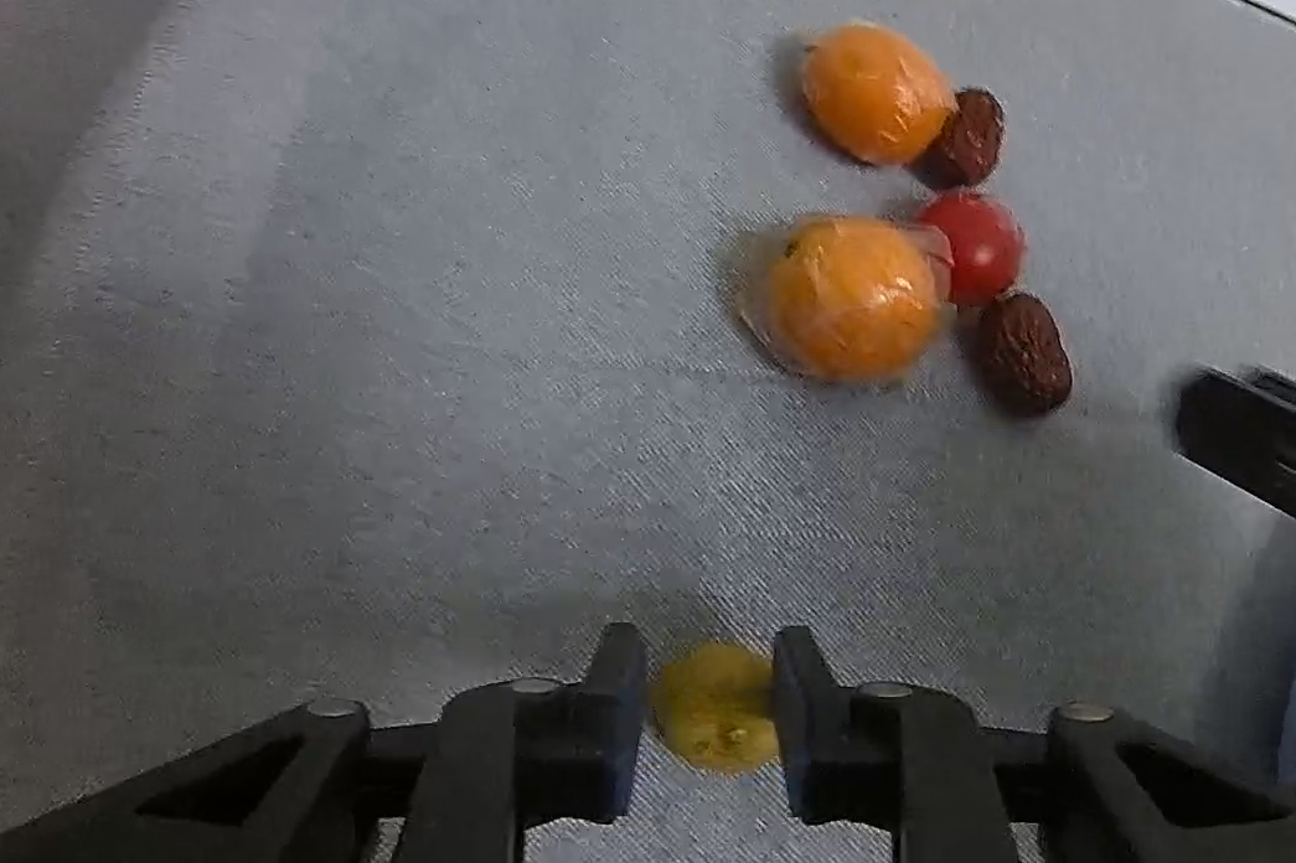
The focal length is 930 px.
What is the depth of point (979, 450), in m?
0.227
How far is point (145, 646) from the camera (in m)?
0.168
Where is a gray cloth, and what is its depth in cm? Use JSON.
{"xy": [305, 339], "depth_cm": 19.9}
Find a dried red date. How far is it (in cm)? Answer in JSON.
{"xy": [1025, 352], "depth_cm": 22.2}
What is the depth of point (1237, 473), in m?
0.154
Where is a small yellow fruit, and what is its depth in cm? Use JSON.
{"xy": [722, 732], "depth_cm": 14.1}
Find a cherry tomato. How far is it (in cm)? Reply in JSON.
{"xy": [974, 248], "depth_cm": 22.0}
